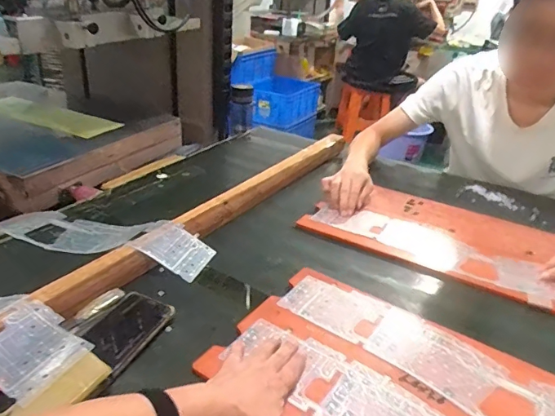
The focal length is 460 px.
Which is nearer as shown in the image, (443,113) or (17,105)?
(443,113)

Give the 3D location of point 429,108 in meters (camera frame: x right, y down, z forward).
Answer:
(0.370, -0.244, 1.138)

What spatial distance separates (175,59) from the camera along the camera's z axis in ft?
5.068

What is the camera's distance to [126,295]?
622 millimetres

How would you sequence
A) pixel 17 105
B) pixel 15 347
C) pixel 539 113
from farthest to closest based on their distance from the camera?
pixel 17 105 > pixel 539 113 > pixel 15 347

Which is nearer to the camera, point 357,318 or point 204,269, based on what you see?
point 357,318

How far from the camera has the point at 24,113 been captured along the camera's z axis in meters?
1.239

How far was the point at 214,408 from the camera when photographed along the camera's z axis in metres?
0.398

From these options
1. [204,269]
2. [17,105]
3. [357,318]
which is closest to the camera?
[357,318]

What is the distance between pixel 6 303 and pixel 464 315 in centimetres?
62.7

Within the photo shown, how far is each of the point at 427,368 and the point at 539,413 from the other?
0.119 metres

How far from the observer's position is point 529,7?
2.806 feet

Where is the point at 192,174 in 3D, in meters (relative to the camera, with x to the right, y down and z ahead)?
(-0.191, -0.076, 1.013)

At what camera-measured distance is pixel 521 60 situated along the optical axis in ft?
3.063

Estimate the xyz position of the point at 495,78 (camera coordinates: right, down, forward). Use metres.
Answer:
(0.500, -0.298, 1.083)

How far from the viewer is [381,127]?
1158mm

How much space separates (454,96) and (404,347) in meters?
0.743

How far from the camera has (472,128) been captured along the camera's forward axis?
3.680ft

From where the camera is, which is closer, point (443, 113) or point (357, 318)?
point (357, 318)

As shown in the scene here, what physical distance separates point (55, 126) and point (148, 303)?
0.815 meters

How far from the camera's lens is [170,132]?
122.1 cm

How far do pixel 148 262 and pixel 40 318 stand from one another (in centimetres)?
18.9

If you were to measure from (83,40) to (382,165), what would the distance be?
74.5 cm
